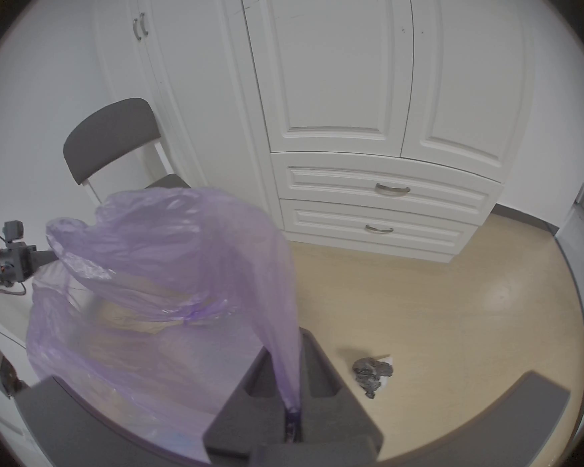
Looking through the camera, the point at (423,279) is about 622 millimeters away.
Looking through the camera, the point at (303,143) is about 492 millimeters away.
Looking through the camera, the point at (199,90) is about 423 millimeters away.
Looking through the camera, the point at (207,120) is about 498 millimeters away.
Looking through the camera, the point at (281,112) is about 439 millimeters away.
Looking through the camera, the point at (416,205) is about 505 millimeters away.
